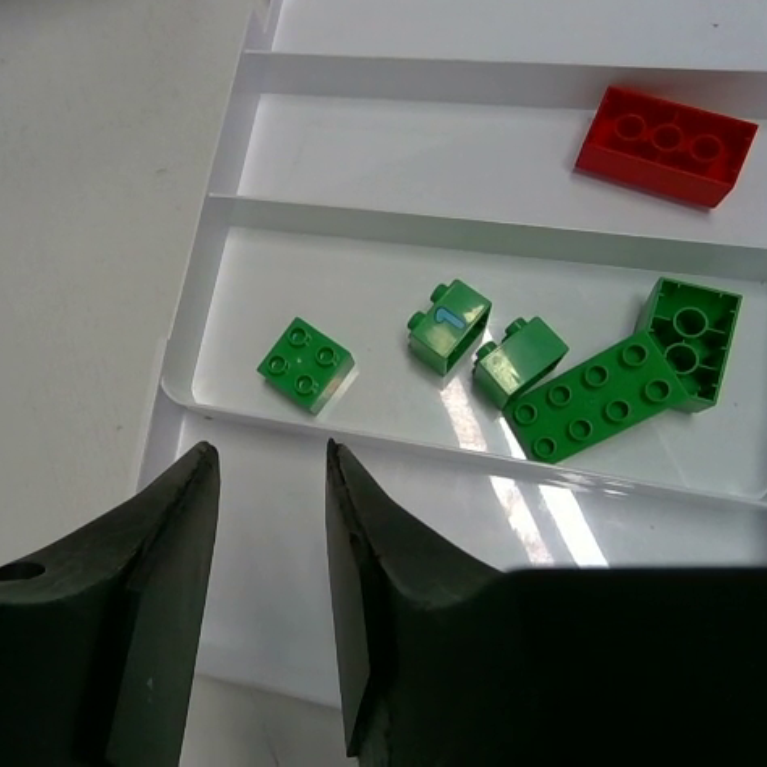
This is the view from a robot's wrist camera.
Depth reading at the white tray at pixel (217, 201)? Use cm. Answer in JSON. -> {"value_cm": 31.1}
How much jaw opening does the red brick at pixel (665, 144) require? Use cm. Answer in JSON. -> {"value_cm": 3.9}
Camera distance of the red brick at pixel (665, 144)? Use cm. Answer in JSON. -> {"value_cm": 28.2}
